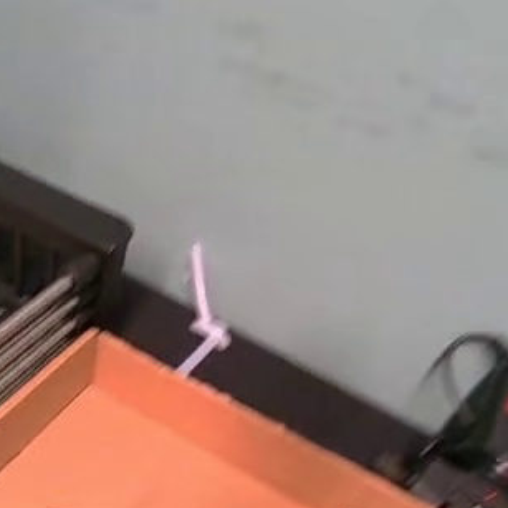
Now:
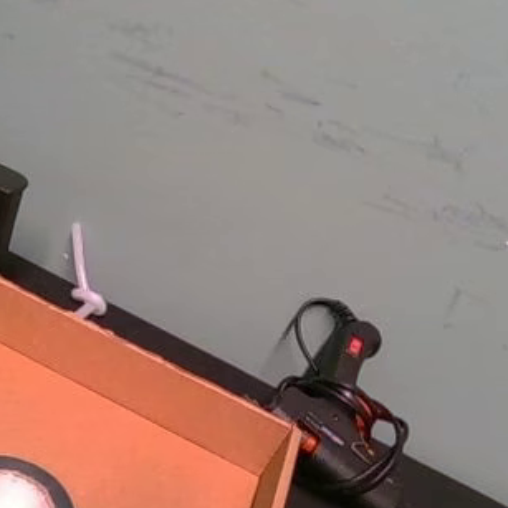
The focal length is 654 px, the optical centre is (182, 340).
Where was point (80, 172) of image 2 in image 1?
[195, 193]
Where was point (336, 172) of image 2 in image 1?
[497, 192]
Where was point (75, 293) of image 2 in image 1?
[195, 327]
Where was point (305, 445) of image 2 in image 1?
out of view
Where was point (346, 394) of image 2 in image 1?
[505, 466]
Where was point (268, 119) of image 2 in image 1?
[410, 131]
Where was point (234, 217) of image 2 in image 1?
[370, 243]
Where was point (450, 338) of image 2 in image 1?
out of view
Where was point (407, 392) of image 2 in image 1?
out of view
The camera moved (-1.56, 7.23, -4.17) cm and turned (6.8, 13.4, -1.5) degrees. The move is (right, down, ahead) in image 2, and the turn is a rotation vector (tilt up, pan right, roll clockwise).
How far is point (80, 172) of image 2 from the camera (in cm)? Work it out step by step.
In image 1: (195, 193)
Lens distortion: small
Without the rotation = (195, 193) rotated by (-6.8, -13.4, 1.5) degrees = (44, 269)
Parallax in y = 269 - 172 = 97 px
Pixels from centre = 269 - 340 = -71 px
Depth = (focal length · move down - pixels from centre · move ahead) / parallax = (654 · 7.23 - (-71) · (-4.17)) / 97 = (4728.42 - 296.07) / 97 = 4432.35 / 97 = 45.7 cm
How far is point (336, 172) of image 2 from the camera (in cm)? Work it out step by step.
In image 1: (497, 192)
Lens distortion: small
Without the rotation = (497, 192) rotated by (-6.8, -13.4, 1.5) degrees = (323, 286)
Parallax in y = 286 - 172 = 114 px
Pixels from centre = 286 - 340 = -54 px
Depth = (focal length · move down - pixels from centre · move ahead) / parallax = (654 · 7.23 - (-54) · (-4.17)) / 114 = (4728.42 - 225.18) / 114 = 4503.24 / 114 = 39.5 cm
